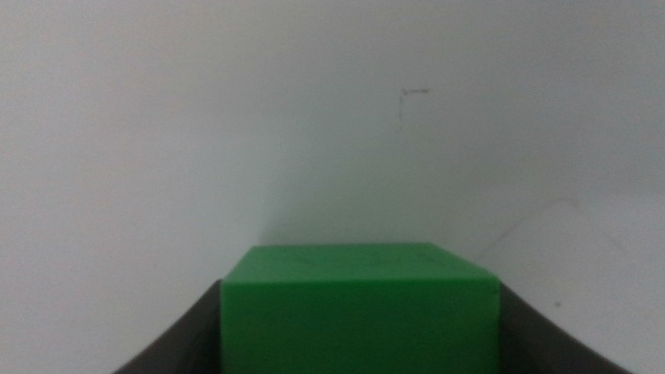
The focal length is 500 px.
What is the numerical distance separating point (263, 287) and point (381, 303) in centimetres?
2.3

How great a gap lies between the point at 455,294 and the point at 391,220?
0.058 meters

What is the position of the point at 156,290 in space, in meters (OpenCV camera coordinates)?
(-0.053, 0.031, 0.151)

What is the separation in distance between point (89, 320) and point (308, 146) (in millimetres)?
84

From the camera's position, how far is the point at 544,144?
0.515 ft

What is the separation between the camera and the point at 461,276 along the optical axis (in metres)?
0.102

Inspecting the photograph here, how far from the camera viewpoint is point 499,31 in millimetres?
156

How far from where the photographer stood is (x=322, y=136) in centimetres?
15.4

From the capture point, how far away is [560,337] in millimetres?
86

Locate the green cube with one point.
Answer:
(358,319)

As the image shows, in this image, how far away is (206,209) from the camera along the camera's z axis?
15.2cm

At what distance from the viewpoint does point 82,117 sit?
151 millimetres

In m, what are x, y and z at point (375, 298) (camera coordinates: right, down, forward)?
(0.008, 0.022, 0.096)

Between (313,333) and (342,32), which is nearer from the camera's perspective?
(313,333)

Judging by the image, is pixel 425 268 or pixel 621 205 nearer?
pixel 425 268

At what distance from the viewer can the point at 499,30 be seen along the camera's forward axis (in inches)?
6.16

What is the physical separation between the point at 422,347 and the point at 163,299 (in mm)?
88
